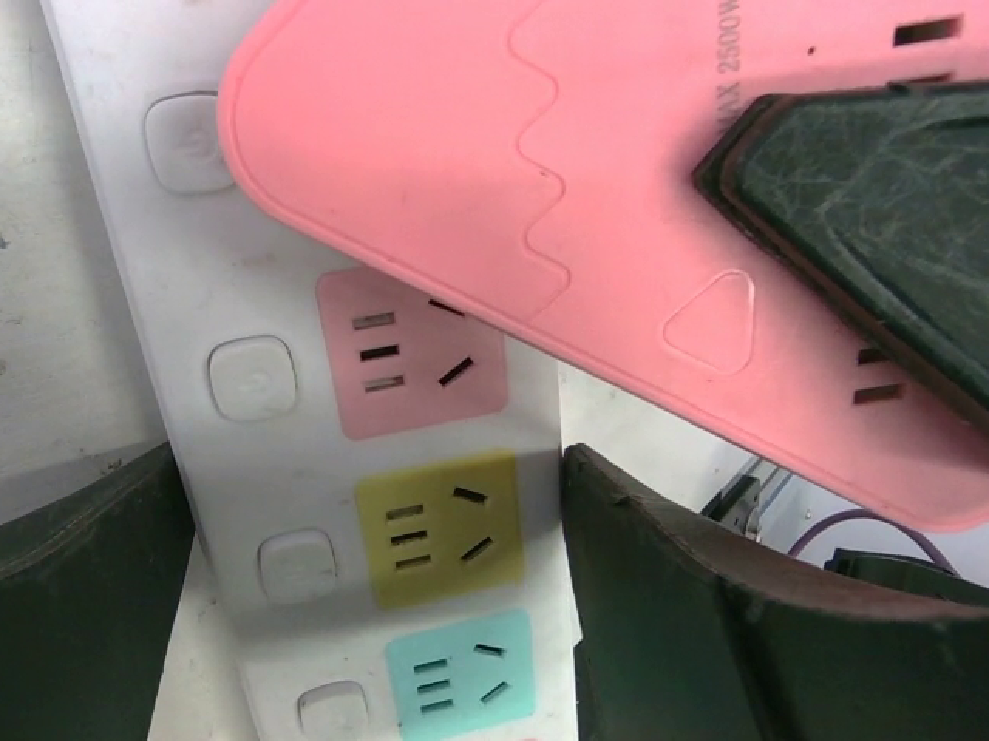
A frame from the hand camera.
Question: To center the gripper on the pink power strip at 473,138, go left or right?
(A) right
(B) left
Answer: A

